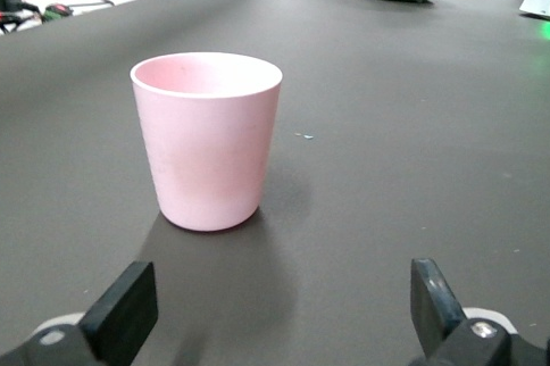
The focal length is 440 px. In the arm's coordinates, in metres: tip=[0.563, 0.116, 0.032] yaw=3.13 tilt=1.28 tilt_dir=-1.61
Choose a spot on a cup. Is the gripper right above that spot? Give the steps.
Cup: pixel (208, 140)
Going straight down, the gripper lands at: (283, 347)
Offset right in the picture ≈ -0.041 m
Offset up in the picture ≈ 0.061 m
Picture right, in the arm's axes = (cos(yaw), sin(yaw)) = (cos(3.13), sin(3.13)) = (-1.000, 0.012)
Picture up, in the arm's axes = (-sin(yaw), cos(yaw)) = (-0.012, -1.000)
Move = offset right · picture right + offset up · picture up = -0.041 · (-1.000, 0.012) + 0.061 · (-0.012, -1.000) = (0.040, -0.061) m
Target = tip + move = (0.563, 0.116) + (0.040, -0.061) = (0.603, 0.055) m
Length of the move = √(0.040² + (-0.061)²) = 0.073 m
Lined up (within 0.02 m)? 0.073 ≥ 0.02, so no
